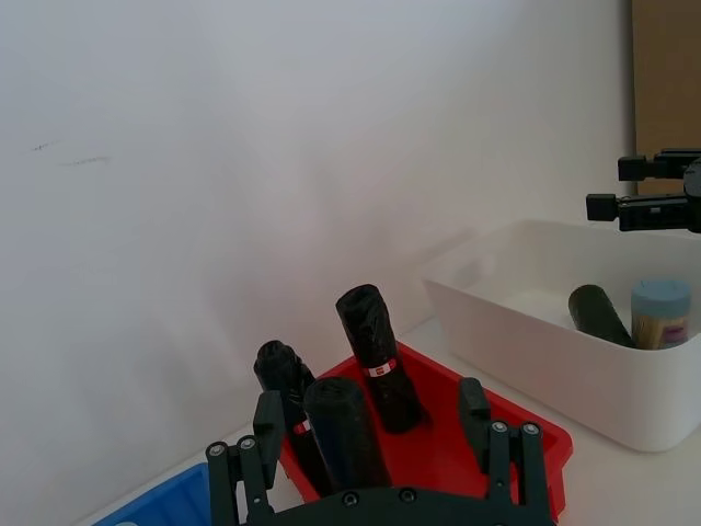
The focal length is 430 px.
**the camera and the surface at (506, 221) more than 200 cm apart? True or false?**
False

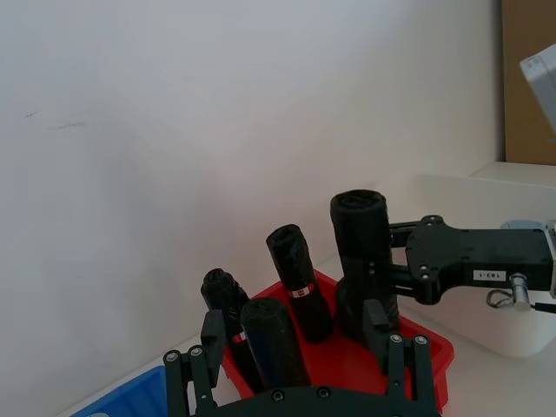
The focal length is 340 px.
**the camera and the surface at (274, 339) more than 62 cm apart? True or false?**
False

